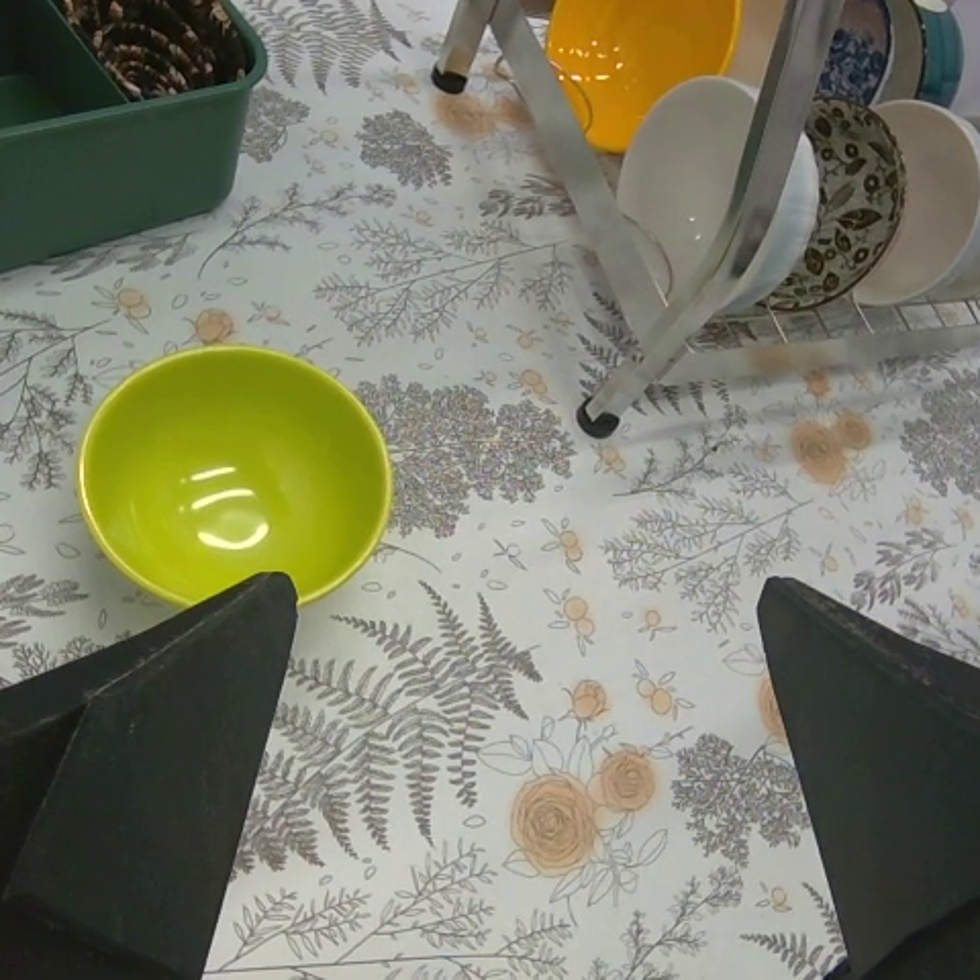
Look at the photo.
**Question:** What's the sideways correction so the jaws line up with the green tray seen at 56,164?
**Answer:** Left 190 mm.

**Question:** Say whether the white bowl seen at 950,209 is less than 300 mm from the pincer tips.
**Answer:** No.

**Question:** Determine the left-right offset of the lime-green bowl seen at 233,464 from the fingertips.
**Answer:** Left 126 mm.

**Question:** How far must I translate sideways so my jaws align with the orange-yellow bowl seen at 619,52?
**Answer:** Right 50 mm.

